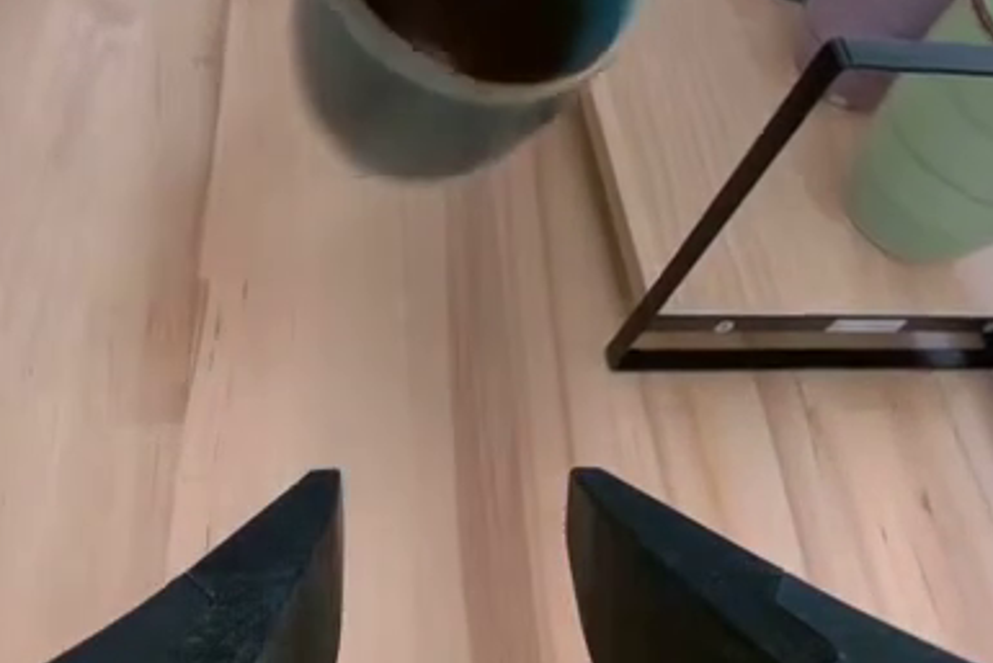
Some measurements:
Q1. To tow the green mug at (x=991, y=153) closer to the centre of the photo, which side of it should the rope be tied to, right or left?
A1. Left.

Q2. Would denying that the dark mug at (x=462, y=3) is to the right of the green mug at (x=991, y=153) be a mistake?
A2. No.

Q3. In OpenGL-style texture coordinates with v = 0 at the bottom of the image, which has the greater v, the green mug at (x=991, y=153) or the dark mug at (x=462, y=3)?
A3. The dark mug.

